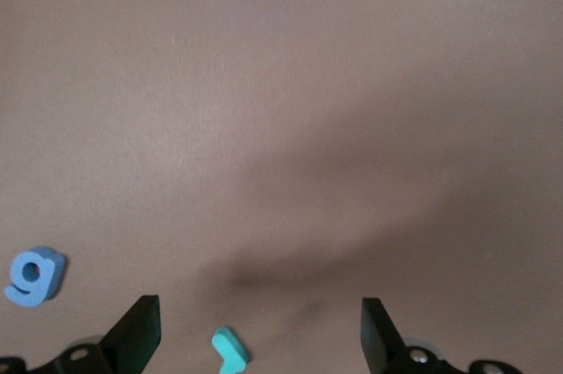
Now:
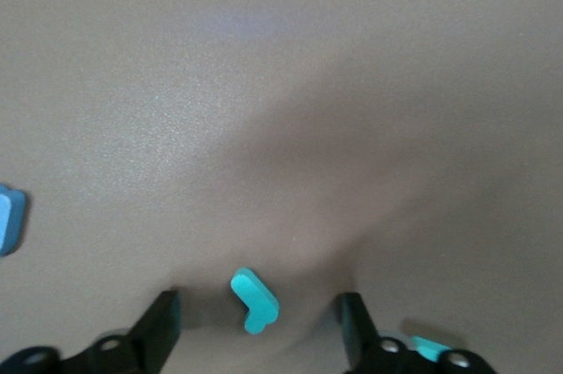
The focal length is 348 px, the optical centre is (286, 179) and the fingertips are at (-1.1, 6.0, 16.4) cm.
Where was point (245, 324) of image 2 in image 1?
[220, 371]
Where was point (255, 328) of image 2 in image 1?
out of view
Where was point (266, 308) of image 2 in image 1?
[237, 361]
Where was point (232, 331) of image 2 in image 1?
out of view
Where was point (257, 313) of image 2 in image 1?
[230, 364]
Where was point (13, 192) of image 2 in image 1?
[57, 256]
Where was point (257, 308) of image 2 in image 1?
[230, 361]
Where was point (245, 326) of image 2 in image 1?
[220, 372]
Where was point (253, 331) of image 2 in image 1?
out of view
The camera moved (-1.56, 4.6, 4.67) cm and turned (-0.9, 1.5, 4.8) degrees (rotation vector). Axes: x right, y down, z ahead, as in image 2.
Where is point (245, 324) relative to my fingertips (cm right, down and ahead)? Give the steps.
Same point in image 1: (220, 371)
Lens distortion: small
Corrected for the turn = (220, 371) rotated by (0.9, -1.5, -4.8) degrees = (227, 370)
Disparity in y = 370 − 324 = 46 px
Pixels from centre = 370 − 179 = 191 px
Depth = (focal length × move down − pixels from centre × move ahead) / disparity = (348 × 4.6 − 191 × 4.67) / 46 = (1600.8 − 891.97) / 46 = 708.83 / 46 = 15.4 cm
Right of the camera = (x − centre x) × depth / focal length = (245 − 286) × 15.4 / 348 = -1.8 cm
Down from the camera = (y − centre y) × depth / focal length = (324 − 179) × 15.4 / 348 = 6.4 cm
Offset = (right, down, depth) − fingertips = (-1.8, 6.4, 15.4) − (-1.1, 6.0, 16.4) = (-0.7, 0.4, -1.0) cm
Would closing now pinch that exact spot? yes
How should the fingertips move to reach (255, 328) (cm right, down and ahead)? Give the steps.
Same point in image 1: out of view, so can't triangulate
Depth ≈ 14.5 cm
Right of the camera = (x − centre x) × depth / focal length = (255 − 286) × 14.5 / 348 = -1.3 cm
Down from the camera = (y − centre y) × depth / focal length = (328 − 179) × 14.5 / 348 = 6.2 cm
Offset = (right, down, depth) − fingertips = (-1.3, 6.2, 14.5) − (-1.1, 6.0, 16.4) = (-0.2, 0.2, -1.9) cm
Would closing now pinch that exact spot? yes
